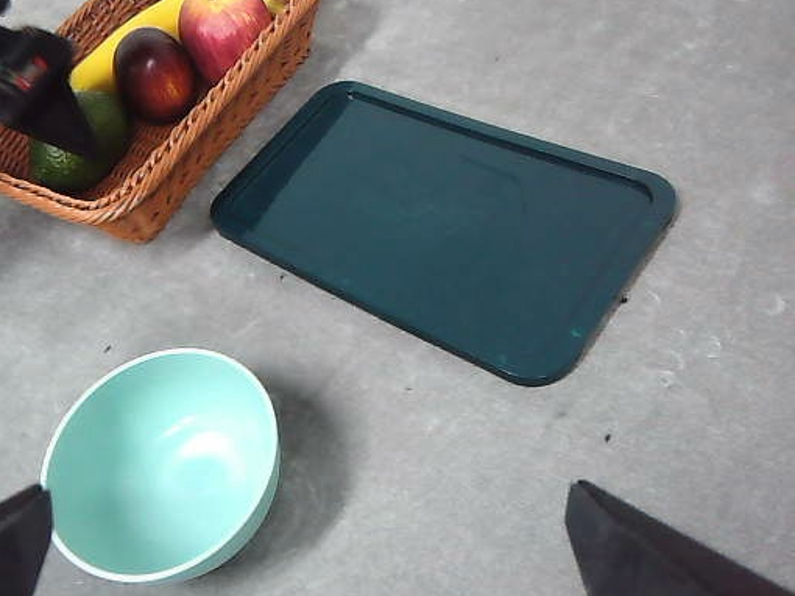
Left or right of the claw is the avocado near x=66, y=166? Left.
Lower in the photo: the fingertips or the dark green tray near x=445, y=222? The fingertips.
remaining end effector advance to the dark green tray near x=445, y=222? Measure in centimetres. Approx. 33.9 cm.
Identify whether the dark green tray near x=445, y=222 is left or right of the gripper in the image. Right.
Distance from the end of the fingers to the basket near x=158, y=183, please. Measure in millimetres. Approx. 366 mm.
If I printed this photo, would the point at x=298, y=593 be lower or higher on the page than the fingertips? Lower.
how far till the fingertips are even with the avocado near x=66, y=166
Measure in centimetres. Approx. 40.5 cm.
